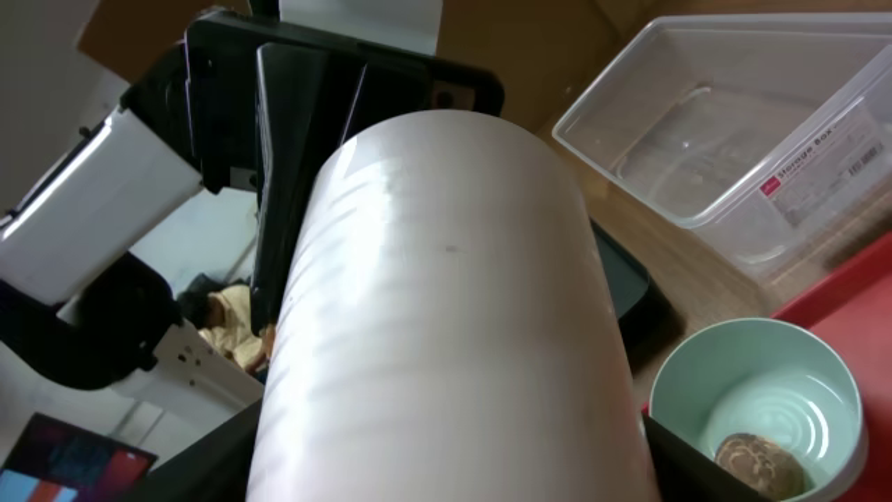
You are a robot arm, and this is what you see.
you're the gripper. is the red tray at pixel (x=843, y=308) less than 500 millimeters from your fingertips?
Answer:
Yes
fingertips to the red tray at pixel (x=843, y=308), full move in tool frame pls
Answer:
271 millimeters to the right, then 91 millimeters down, then 189 millimeters forward
